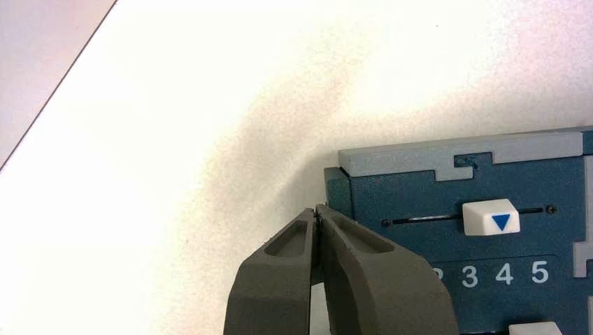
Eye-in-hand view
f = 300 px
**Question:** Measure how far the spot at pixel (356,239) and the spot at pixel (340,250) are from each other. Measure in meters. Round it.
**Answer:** 0.01 meters

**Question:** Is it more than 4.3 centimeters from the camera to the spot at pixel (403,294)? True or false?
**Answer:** true

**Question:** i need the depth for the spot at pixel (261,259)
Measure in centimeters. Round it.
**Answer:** 9 centimeters

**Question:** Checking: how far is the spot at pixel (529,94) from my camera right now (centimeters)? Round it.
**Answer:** 13 centimeters

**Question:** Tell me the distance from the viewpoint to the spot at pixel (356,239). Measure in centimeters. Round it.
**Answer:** 10 centimeters

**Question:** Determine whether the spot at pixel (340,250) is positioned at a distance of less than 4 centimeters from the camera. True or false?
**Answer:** false

